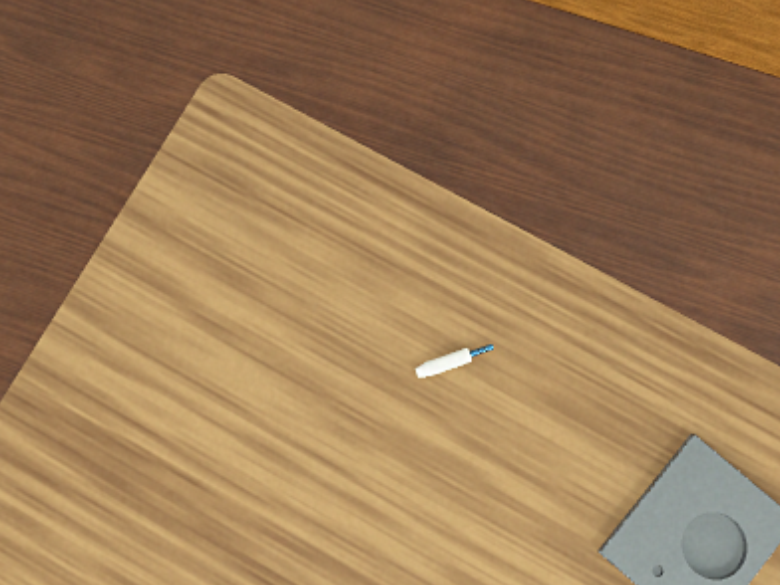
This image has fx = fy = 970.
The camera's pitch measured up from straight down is 10°.
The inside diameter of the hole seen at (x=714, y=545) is 3.5 centimetres.
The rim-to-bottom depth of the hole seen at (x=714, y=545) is 0.7 centimetres.
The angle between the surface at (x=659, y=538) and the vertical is 90°.
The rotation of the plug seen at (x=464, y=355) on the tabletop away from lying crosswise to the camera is 19°.
